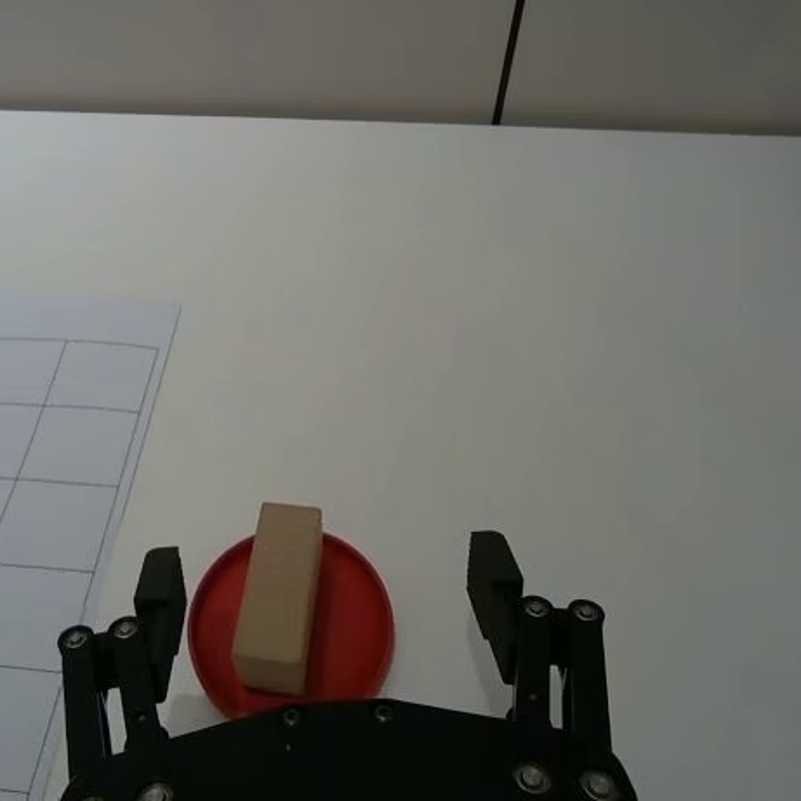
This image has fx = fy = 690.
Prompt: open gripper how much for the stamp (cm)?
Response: 2.1

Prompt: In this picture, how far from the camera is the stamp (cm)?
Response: 19.6

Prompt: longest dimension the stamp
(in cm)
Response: 5.4

